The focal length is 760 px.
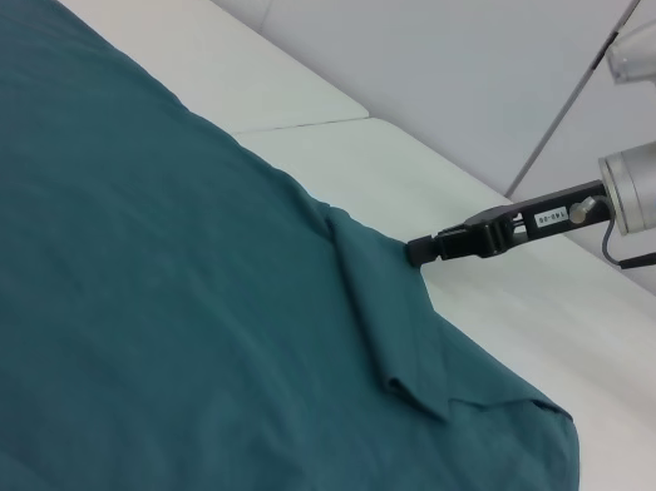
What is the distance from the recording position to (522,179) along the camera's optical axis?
2.783ft

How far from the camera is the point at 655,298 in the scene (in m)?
0.80

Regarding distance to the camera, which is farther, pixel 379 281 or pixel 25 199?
pixel 379 281

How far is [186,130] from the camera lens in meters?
0.62

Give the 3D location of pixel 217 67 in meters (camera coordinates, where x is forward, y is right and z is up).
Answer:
(0.792, -0.115, 0.187)

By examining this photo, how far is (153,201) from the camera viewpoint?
0.50 m

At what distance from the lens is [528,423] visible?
47.2 cm

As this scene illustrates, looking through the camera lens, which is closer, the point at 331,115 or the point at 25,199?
the point at 25,199

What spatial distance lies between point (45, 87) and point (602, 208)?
1.331 ft

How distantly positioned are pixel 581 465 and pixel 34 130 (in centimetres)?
41.0

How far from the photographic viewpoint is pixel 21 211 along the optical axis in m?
0.43

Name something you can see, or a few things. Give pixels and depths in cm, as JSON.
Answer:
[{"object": "pale wall", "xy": [464, 31], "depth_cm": 84.4}]

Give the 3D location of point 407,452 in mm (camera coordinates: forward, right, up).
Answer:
(402, 41, -108)

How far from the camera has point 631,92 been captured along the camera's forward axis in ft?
2.55

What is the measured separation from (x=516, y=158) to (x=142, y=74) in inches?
16.32

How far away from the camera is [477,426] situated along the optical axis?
449 millimetres

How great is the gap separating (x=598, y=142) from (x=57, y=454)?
25.95 inches

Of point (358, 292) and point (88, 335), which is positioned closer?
point (88, 335)
